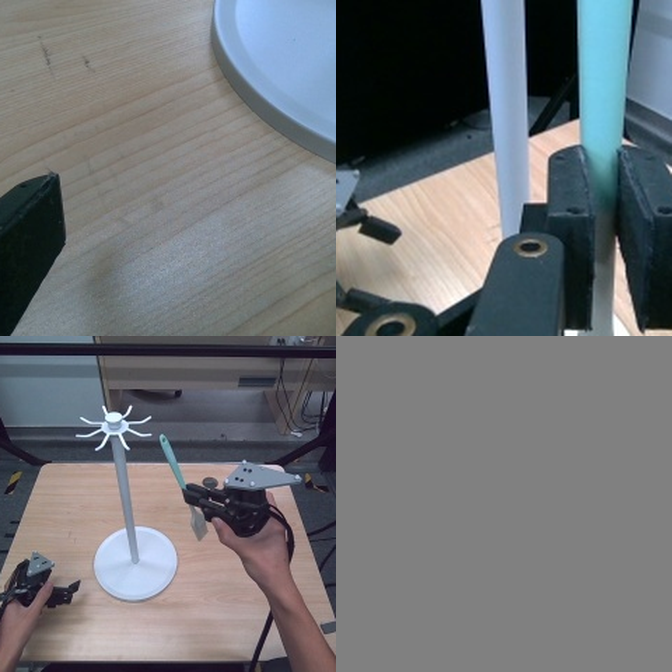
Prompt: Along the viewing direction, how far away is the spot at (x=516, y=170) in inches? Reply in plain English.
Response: I'd say 9.2 inches.

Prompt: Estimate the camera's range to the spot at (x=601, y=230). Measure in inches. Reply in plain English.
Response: Roughly 4.3 inches.

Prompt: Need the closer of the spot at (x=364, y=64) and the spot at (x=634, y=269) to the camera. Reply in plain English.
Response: That would be the spot at (x=634, y=269).

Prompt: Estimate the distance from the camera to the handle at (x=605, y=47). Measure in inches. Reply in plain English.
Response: About 3.2 inches.

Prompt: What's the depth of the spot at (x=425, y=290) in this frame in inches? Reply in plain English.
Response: 18.7 inches from the camera.

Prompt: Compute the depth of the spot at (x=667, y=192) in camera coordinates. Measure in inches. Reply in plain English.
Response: Its depth is about 3.1 inches.

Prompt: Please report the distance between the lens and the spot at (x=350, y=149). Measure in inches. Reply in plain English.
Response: I'd say 64.7 inches.

